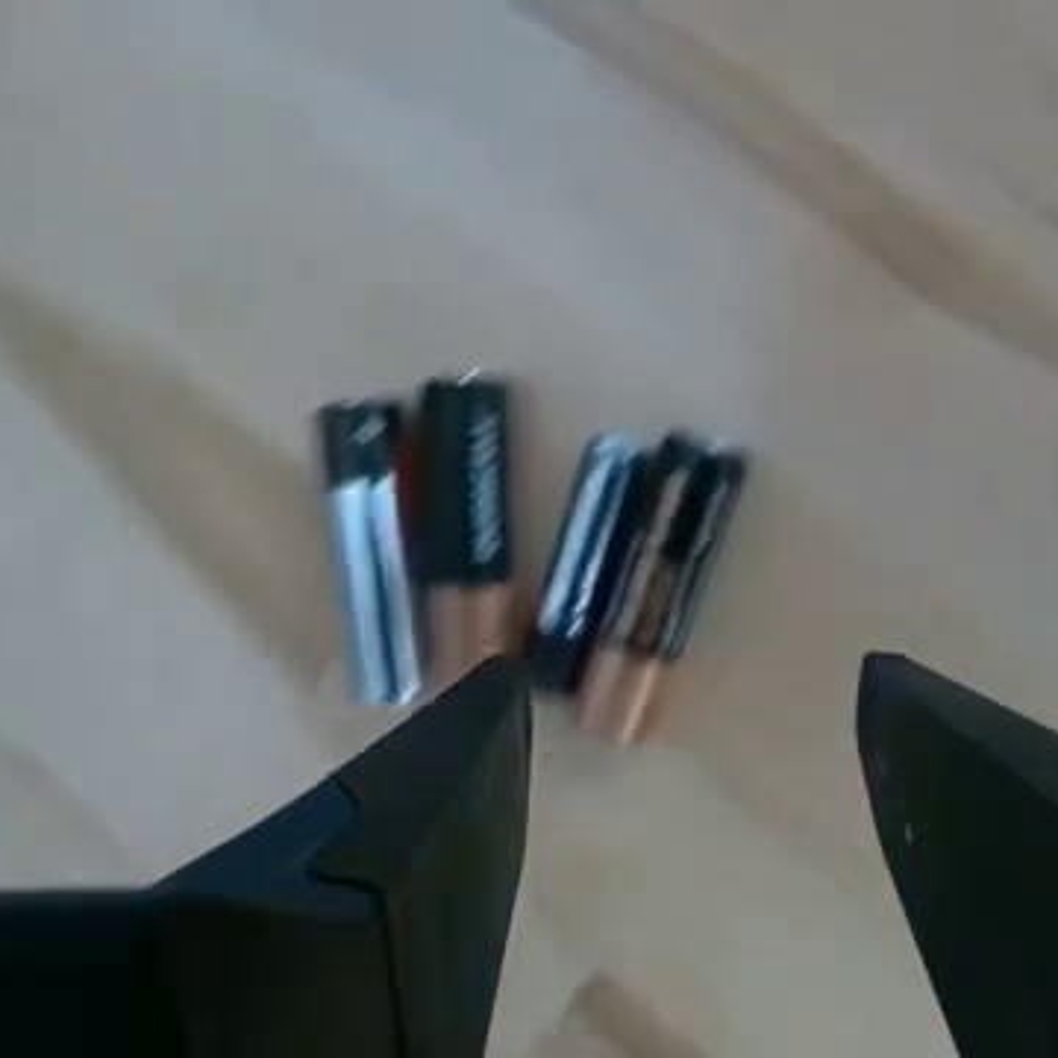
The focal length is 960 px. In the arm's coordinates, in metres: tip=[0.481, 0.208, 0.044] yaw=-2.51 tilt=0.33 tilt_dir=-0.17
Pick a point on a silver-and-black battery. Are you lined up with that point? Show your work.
Silver-and-black battery: at (360, 424)
Spot straight below the gripper: (750, 612)
Offset right in the picture ≈ -0.063 m
Offset up in the picture ≈ 0.030 m
Picture right, in the arm's axes = (cos(yaw), sin(yaw)) = (cos(-2.51), sin(-2.51)) = (-0.807, -0.590)
Picture up, in the arm's axes = (-sin(yaw), cos(yaw)) = (0.590, -0.807)
Move = offset right × picture right + offset up × picture up = -0.063 × (-0.807, -0.590) + 0.030 × (0.590, -0.807) = (0.069, 0.013) m
Goal = tip + move = (0.481, 0.208) + (0.069, 0.013) = (0.550, 0.221) m
Length of the move = √(0.069² + 0.013²) = 0.070 m
Lined up (within 0.02 m)? 0.070 ≥ 0.02, so no
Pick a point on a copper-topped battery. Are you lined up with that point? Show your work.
Copper-topped battery: at (695, 480)
Spot straight below the gripper: (750, 612)
Offset right in the picture ≈ -0.009 m
Offset up in the picture ≈ 0.021 m
Picture right, in the arm's axes = (cos(yaw), sin(yaw)) = (cos(-2.51), sin(-2.51)) = (-0.807, -0.590)
Picture up, in the arm's axes = (-sin(yaw), cos(yaw)) = (0.590, -0.807)
Move = offset right × picture right + offset up × picture up = -0.009 × (-0.807, -0.590) + 0.021 × (0.590, -0.807) = (0.020, -0.012) m
Goal = tip + move = (0.481, 0.208) + (0.020, -0.012) = (0.501, 0.196) m
Length of the move = √(0.020² + (-0.012)²) = 0.023 m
Lined up (within 0.02 m)? 0.023 ≥ 0.02, so no
